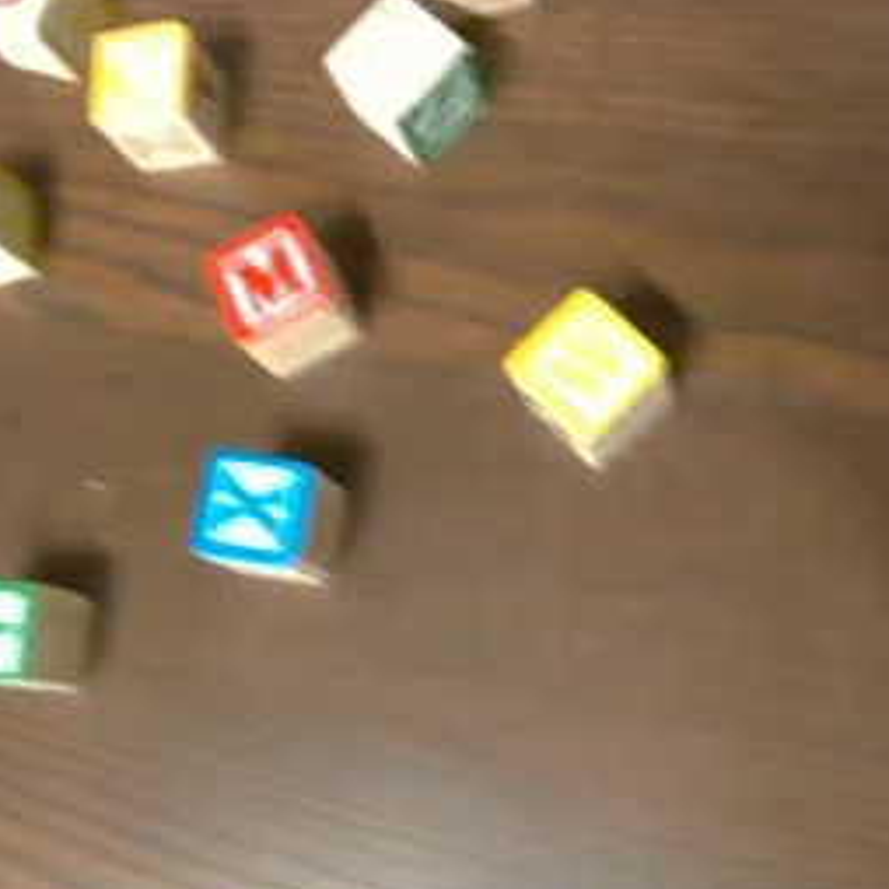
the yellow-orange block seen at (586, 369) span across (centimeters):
4
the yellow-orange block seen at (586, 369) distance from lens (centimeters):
29
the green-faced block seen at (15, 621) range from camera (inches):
13
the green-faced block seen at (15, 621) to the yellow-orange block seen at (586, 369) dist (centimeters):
17
